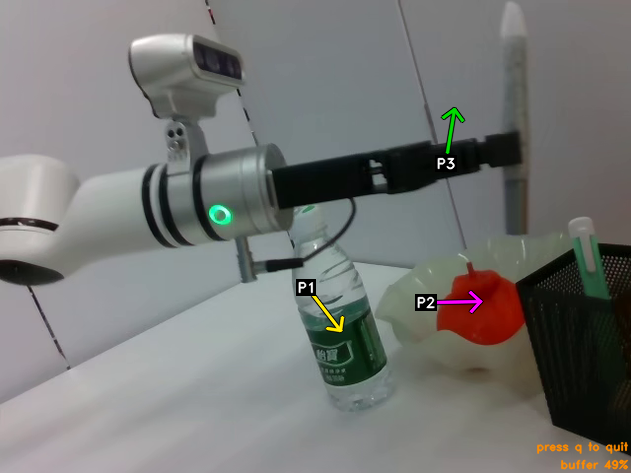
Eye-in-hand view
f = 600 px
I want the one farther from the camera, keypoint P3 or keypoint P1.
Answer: Keypoint P3.
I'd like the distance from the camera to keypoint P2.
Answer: About 0.519 m.
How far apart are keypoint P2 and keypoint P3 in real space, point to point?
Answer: About 0.227 m.
